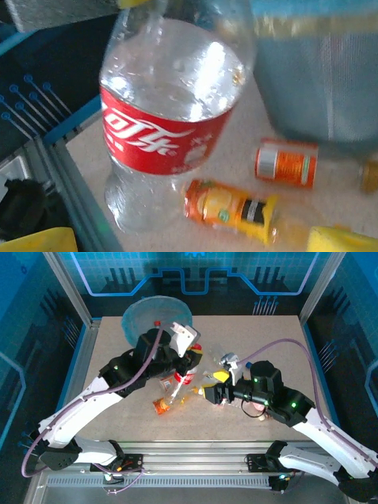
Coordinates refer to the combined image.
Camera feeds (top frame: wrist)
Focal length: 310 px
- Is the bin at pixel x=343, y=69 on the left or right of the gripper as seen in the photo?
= right
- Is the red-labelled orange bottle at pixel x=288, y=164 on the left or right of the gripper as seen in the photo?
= right
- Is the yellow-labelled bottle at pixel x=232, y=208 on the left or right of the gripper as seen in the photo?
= right
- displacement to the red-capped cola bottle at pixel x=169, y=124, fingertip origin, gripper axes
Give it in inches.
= 0.3 to the left, 0.7 up and 1.7 forward
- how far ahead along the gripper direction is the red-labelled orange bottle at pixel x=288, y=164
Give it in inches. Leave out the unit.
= 10.6
